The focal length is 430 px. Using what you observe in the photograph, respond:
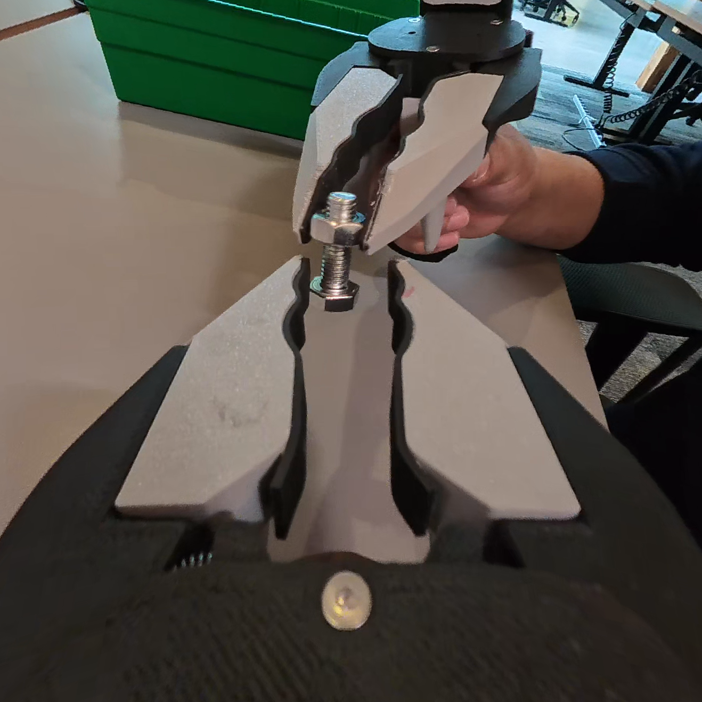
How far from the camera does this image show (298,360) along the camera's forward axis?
0.096m

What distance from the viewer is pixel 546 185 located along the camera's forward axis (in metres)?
0.288

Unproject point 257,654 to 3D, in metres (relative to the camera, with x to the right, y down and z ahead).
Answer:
(-0.010, 0.032, 0.050)

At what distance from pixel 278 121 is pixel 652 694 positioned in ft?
1.404

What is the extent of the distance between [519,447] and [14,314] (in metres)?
0.256

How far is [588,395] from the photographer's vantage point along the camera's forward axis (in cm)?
26.2

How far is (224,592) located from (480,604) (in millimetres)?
30

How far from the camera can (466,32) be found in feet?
0.596

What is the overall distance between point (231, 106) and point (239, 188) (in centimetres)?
10.9

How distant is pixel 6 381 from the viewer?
0.202 m

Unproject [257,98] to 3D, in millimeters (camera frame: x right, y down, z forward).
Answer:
(-85, -230, 362)

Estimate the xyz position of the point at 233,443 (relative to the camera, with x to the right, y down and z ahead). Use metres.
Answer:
(-0.020, 0.015, 0.075)

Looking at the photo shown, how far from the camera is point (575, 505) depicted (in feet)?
0.220

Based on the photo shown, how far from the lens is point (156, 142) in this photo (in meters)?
0.349

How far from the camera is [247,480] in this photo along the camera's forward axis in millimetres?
70

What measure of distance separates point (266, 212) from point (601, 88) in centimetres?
436.7

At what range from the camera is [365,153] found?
176 mm
